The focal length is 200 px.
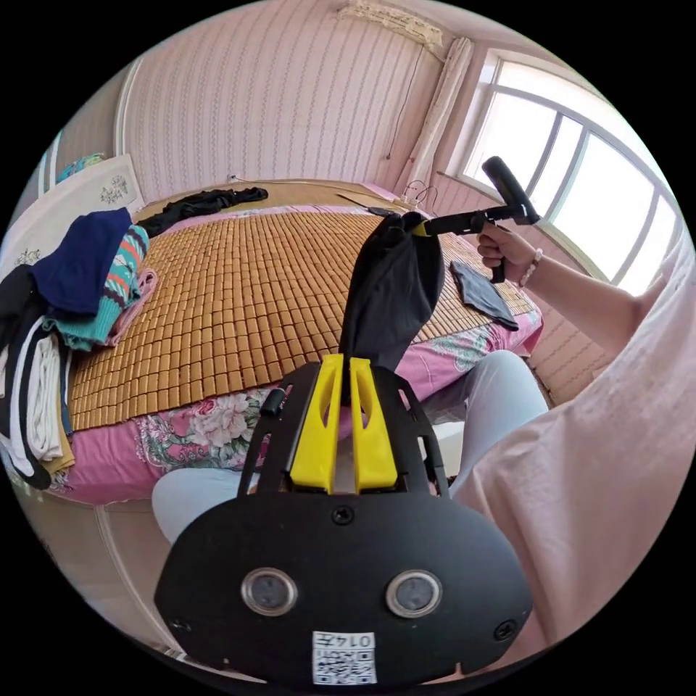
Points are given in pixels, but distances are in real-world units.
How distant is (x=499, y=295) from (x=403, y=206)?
1207 millimetres

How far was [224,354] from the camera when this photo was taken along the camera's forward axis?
1.312 feet

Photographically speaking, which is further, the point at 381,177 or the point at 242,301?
the point at 381,177

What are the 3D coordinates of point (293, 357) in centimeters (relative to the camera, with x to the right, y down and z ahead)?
(-12.4, 0.9, 43.2)

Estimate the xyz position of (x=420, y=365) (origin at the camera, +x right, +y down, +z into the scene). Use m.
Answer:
(0.181, 0.029, 0.507)

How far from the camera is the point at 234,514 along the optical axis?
0.042 meters

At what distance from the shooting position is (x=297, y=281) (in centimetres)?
59.6

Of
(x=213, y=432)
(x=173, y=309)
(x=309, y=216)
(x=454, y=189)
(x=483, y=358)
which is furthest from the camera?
(x=454, y=189)

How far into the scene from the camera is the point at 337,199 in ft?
4.118

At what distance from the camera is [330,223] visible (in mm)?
920

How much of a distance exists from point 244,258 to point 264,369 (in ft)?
1.552

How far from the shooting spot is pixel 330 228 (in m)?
0.878

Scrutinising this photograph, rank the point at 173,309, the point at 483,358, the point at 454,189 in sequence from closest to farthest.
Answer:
the point at 173,309 → the point at 483,358 → the point at 454,189

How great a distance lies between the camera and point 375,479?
2.38 inches

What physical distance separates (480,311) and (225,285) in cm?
91.6

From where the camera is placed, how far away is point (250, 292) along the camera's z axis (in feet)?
1.725

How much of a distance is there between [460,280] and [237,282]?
860 mm

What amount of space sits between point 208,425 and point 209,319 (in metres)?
0.269

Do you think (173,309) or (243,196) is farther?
(243,196)

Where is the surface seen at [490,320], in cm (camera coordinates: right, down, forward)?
(56.1, -13.2, 70.1)

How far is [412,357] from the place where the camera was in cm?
50.9

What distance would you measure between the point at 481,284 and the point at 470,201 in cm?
162.8

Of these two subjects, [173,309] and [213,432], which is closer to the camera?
[213,432]
